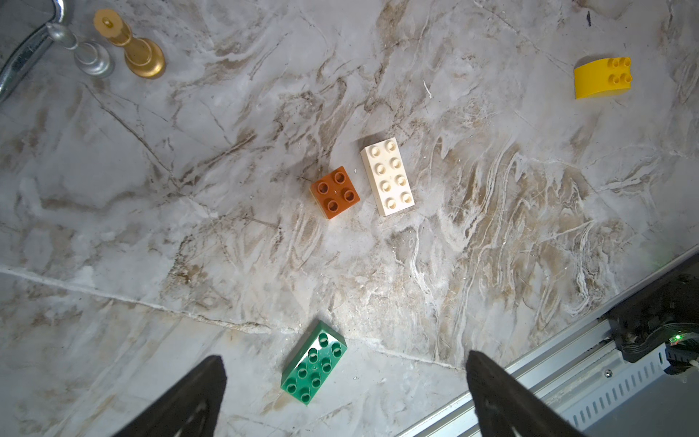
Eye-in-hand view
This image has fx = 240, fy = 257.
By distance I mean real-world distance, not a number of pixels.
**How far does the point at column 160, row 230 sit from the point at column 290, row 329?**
roughly 5.8 inches

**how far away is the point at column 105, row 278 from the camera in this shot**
roughly 8.5 inches

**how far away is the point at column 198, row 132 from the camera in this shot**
roughly 8.7 inches

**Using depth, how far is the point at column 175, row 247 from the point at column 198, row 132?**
roughly 3.9 inches

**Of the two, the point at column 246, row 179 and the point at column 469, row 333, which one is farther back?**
the point at column 469, row 333

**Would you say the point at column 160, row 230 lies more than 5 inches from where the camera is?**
yep

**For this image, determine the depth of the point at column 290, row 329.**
roughly 9.7 inches

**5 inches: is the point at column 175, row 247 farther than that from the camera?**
yep

